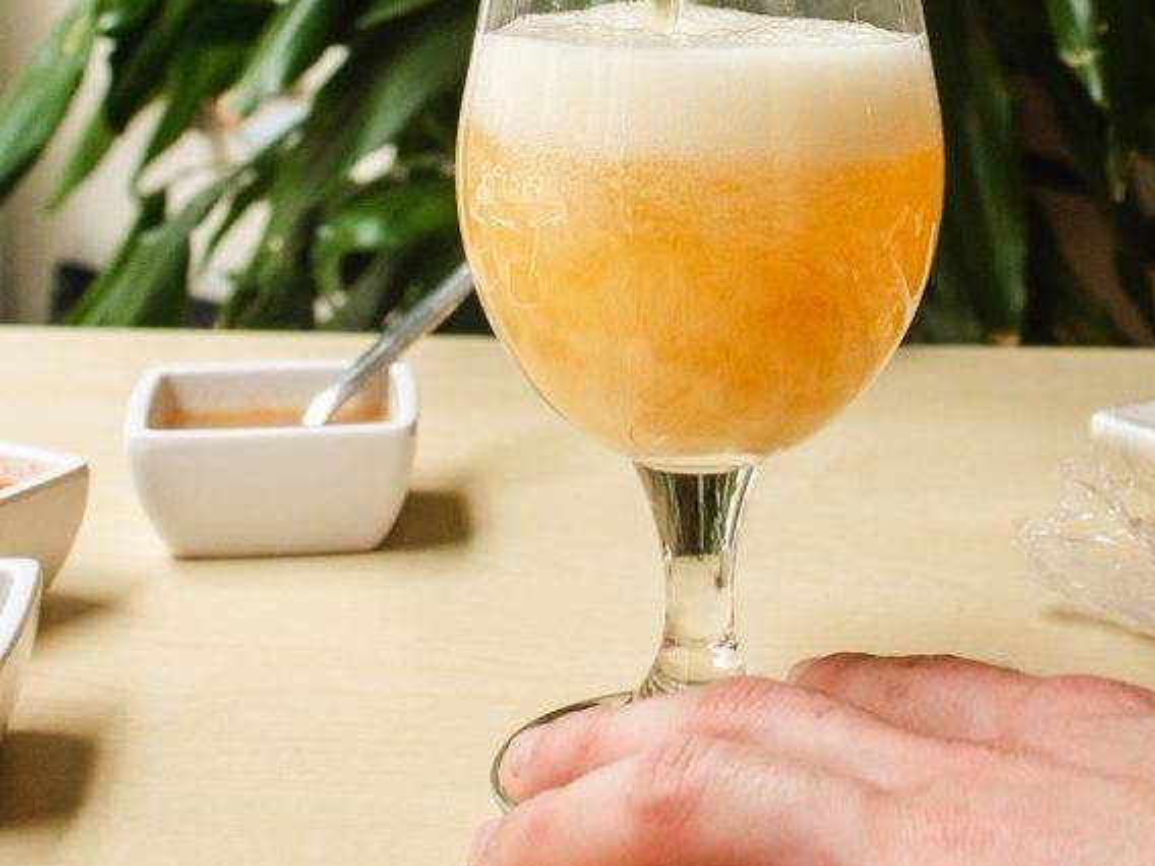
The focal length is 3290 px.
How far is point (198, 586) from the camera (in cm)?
66.7
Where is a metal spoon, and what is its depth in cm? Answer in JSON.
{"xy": [387, 348], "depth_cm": 72.7}
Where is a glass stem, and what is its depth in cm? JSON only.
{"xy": [696, 572], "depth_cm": 60.0}
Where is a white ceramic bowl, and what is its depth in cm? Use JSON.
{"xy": [267, 460], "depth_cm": 67.7}
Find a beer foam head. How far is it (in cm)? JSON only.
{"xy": [700, 86], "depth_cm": 56.7}
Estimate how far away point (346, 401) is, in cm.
72.0
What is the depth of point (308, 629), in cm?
64.3
